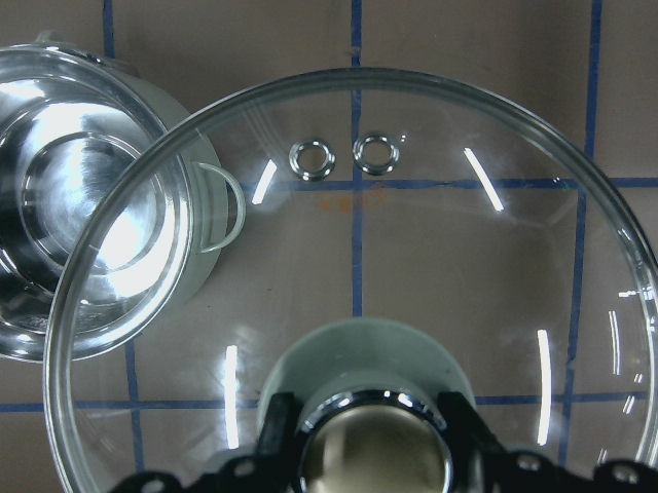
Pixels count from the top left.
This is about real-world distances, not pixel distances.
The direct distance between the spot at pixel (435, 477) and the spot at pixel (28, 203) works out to 460 millimetres.
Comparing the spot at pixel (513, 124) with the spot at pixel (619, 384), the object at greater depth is the spot at pixel (619, 384).
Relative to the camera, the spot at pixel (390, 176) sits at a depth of 486 millimetres.
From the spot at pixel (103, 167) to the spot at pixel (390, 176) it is 275 millimetres.
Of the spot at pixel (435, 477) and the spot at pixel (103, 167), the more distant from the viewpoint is the spot at pixel (103, 167).
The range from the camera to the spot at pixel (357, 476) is 122 millimetres.
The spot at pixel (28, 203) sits 444 millimetres from the camera.
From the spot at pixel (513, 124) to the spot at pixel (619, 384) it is 448 millimetres.
